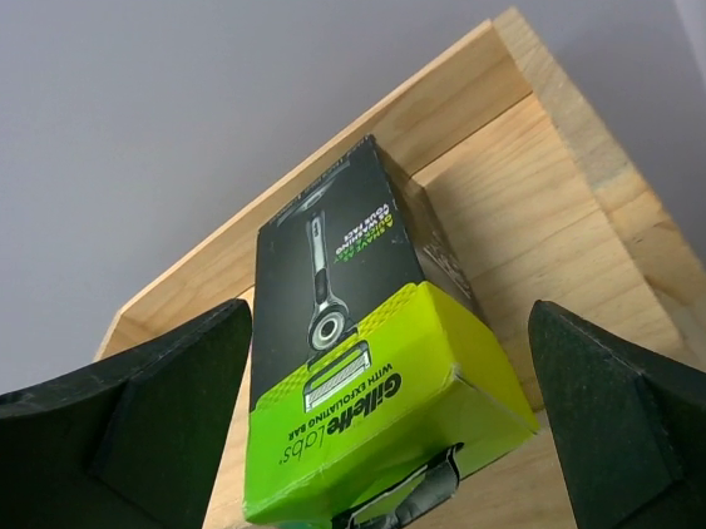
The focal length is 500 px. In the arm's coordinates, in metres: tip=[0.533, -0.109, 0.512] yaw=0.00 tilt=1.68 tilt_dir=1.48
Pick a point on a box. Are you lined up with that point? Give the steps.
Box: pixel (385, 389)
Going straight down, the gripper lands at: (432, 344)
Offset right in the image ~ -0.020 m
Offset up in the image ~ -0.009 m
Image right, in the arm's axes = (cos(yaw), sin(yaw)) = (cos(0.00), sin(0.00)) = (1.000, 0.000)
Image up, in the arm's axes = (-sin(yaw), cos(yaw)) = (0.000, 1.000)
Move = offset right * image right + offset up * image up = -0.020 * (1.000, 0.000) + (-0.009) * (0.000, 1.000) = (-0.020, -0.009) m
Goal = tip + move = (0.533, -0.109) + (-0.020, -0.009) = (0.513, -0.118) m
Length of the move = sqrt((-0.020)**2 + (-0.009)**2) = 0.022 m
Lined up (within 0.02 m)? 0.022 >= 0.02, so no
